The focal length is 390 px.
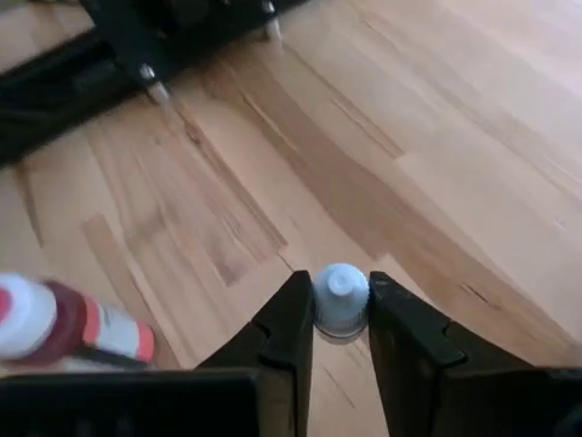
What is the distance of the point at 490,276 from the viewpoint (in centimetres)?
21.5

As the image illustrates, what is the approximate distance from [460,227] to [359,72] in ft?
0.46

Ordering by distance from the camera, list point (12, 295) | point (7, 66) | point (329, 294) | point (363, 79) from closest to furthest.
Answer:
point (329, 294) → point (12, 295) → point (363, 79) → point (7, 66)

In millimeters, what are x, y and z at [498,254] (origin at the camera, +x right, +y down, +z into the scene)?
(119, 21, 220)

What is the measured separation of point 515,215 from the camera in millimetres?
229

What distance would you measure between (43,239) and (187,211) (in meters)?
0.10

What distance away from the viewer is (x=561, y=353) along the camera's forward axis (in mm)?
194

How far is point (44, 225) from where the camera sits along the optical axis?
0.27 meters

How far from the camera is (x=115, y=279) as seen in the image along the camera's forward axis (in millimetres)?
241

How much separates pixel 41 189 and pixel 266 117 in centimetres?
16.5

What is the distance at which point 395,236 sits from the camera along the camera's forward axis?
0.763 feet

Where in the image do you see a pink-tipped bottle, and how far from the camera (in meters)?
(26, 322), 0.137 meters

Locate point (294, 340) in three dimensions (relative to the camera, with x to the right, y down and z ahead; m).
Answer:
(0.001, 0.021, 0.067)

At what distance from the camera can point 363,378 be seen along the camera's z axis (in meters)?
0.20

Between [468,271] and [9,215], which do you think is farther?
[9,215]

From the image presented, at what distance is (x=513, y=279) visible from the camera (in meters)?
0.21

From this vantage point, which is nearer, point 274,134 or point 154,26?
point 274,134
